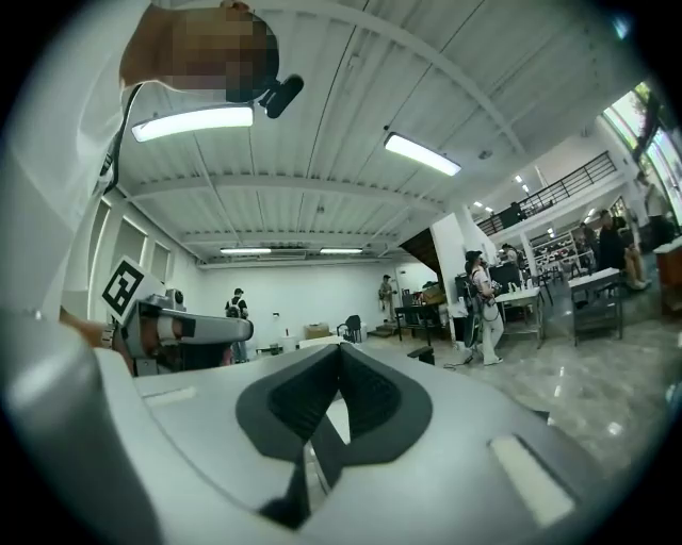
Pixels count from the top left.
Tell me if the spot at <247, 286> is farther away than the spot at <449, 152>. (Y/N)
Y

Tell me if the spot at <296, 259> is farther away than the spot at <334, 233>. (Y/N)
Y

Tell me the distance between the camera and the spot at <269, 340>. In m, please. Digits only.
4.39

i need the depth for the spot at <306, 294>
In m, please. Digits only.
5.04

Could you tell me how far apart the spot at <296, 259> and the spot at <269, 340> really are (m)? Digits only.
2.62

